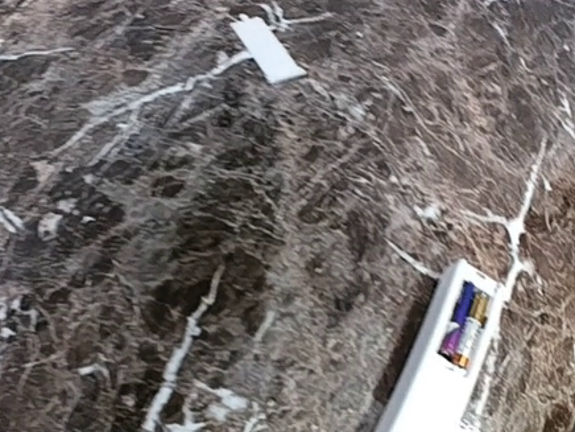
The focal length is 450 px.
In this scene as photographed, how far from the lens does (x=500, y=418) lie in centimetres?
23.0

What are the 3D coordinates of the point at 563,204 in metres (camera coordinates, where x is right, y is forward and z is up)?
(0.211, 0.303, 0.012)

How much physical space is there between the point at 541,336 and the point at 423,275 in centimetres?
9.5

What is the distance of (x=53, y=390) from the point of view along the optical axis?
191 millimetres

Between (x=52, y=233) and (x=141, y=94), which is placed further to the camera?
(x=141, y=94)

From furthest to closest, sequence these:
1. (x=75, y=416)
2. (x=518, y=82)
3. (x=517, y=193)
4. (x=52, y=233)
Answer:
(x=518, y=82), (x=517, y=193), (x=52, y=233), (x=75, y=416)

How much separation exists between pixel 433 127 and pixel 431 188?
0.049 m

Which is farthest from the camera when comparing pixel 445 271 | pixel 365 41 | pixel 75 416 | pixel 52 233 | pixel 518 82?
pixel 518 82

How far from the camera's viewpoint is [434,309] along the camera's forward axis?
9.31 inches

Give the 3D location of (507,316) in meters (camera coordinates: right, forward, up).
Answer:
(0.138, 0.256, -0.060)

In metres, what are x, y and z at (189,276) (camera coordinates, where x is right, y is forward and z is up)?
(-0.051, 0.229, -0.031)

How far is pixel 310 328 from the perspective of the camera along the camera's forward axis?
0.230 m

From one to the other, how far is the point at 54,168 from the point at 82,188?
0.023 meters

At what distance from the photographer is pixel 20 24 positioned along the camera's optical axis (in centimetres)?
27.7

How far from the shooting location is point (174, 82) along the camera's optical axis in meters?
0.276

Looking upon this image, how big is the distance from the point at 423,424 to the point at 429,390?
17mm

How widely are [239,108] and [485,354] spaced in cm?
21.1

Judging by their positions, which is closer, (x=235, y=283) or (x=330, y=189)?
(x=235, y=283)

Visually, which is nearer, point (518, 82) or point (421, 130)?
point (421, 130)

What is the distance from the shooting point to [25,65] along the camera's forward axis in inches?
10.35

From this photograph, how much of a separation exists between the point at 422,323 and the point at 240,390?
10.8 centimetres

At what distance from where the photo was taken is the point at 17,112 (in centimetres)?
24.7

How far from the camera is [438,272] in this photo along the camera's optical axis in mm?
258
